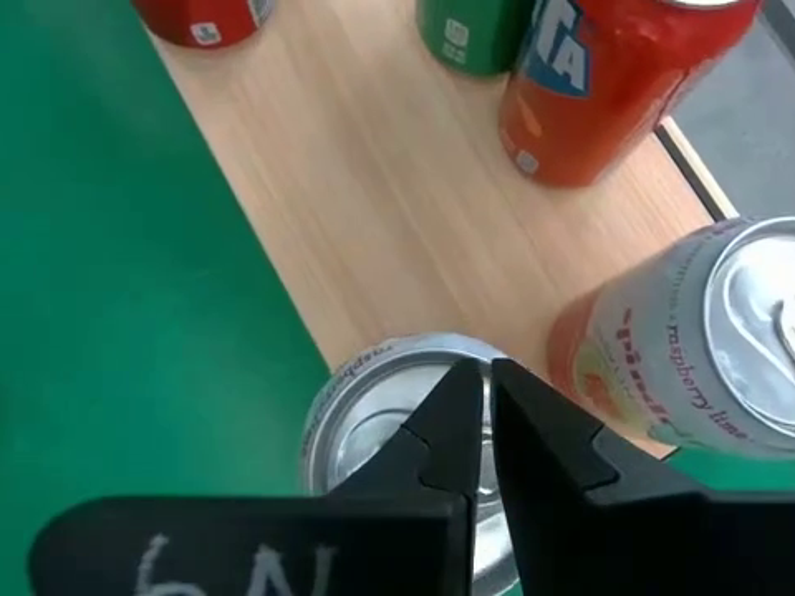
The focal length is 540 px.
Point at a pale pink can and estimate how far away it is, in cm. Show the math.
Position in the image: (746, 338)
Endpoints: (746, 219), (746, 456)
Apparent span = 456 - 219 = 237 px
Physical span ~ 6.0 cm
Depth = focal length * physical span / apparent span = 540 * 6.0 / 237 = 13.7 cm
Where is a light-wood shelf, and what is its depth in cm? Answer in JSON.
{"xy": [373, 216], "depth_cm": 25.2}
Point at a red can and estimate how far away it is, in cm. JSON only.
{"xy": [613, 75], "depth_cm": 16.9}
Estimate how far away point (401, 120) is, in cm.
26.2
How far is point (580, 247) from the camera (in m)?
0.26
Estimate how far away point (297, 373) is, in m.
0.28
